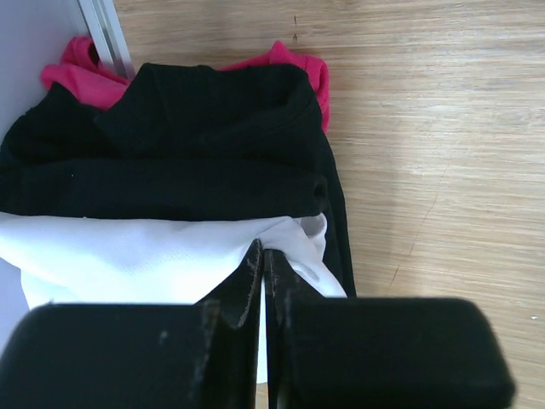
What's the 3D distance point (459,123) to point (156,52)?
It comes to 18.4 centimetres.
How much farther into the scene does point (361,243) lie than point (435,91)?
It's 7.5 centimetres farther away.
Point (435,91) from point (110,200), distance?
About 18.7 centimetres apart.
